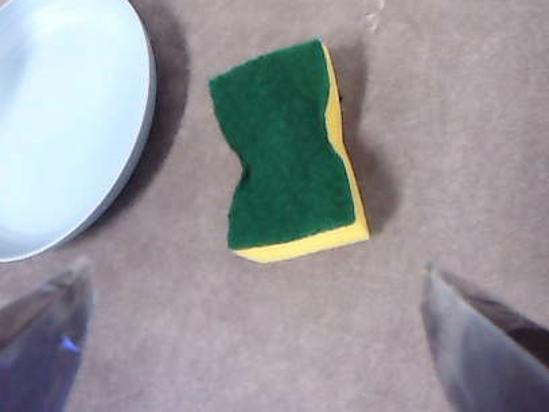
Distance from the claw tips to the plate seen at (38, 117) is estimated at 338 mm.
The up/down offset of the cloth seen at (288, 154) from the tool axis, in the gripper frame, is 31 mm down.
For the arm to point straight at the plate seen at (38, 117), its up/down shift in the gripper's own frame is 53 mm down.
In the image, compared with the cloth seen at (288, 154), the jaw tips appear lower.
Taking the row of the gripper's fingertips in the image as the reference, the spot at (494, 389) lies below it.
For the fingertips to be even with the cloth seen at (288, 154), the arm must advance 162 mm.
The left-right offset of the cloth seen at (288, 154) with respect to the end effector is 15 mm right.
